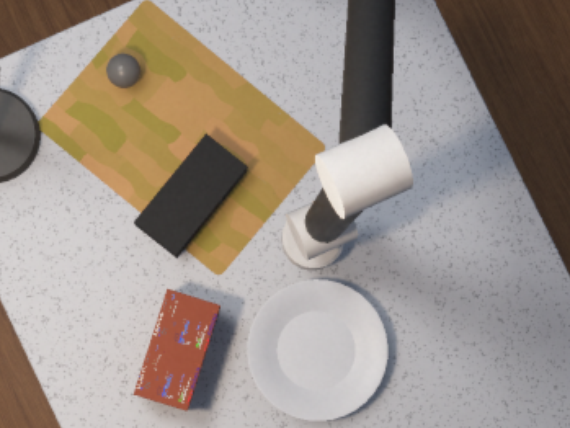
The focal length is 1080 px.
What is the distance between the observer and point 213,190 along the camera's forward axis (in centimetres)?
134.1

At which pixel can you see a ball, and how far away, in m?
(123, 71), 1.348 m

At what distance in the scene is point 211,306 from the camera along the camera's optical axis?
1.280 metres

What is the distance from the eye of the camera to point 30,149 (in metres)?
1.349

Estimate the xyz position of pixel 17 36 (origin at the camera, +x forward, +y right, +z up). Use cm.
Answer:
(203.2, -49.7, 32.7)

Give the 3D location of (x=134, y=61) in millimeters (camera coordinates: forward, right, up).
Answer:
(1359, -187, 188)

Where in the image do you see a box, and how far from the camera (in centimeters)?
[191,195], 133.8 centimeters

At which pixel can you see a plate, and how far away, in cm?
[317, 350], 135.1 cm

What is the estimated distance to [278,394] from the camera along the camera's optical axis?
132.7 cm

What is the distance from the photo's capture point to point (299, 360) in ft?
4.420

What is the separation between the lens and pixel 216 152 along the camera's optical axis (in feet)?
4.424

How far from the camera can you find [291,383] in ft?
4.400

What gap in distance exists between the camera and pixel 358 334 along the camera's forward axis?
1354 mm
